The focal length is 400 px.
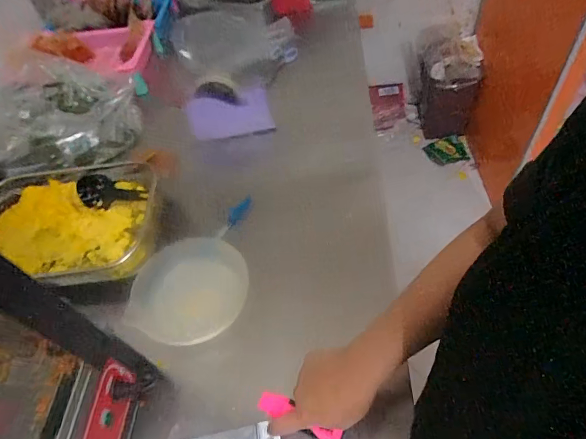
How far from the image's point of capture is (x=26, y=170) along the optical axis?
2.070 ft

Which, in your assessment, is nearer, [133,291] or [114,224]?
[133,291]

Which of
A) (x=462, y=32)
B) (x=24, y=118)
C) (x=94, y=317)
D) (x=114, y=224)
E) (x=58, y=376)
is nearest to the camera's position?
(x=58, y=376)

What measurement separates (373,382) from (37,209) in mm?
568

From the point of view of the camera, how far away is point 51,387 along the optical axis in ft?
1.444

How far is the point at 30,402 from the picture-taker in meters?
0.431

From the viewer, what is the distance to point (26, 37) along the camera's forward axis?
1.739ft

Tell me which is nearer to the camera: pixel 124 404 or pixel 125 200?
pixel 124 404

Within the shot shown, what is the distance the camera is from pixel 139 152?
2.099 feet

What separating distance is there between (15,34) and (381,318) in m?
0.571

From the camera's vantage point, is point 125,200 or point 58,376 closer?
point 58,376

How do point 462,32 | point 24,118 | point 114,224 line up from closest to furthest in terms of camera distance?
point 24,118 → point 114,224 → point 462,32

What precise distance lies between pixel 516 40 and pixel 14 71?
41.97 inches

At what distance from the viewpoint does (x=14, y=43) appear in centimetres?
54.0

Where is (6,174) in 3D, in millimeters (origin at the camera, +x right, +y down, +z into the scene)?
(-427, -67, 628)

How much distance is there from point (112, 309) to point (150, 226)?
0.118 meters

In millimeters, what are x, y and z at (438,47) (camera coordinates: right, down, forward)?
(481, -565, 1274)

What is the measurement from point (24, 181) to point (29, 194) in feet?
0.069

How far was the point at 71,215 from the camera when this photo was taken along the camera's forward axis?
0.658 metres

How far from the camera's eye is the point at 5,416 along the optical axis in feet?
1.377

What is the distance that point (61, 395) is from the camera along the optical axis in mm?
444

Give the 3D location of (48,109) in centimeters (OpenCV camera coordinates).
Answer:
(-34.2, -15.5, 58.6)

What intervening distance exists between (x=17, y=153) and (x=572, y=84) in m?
1.189
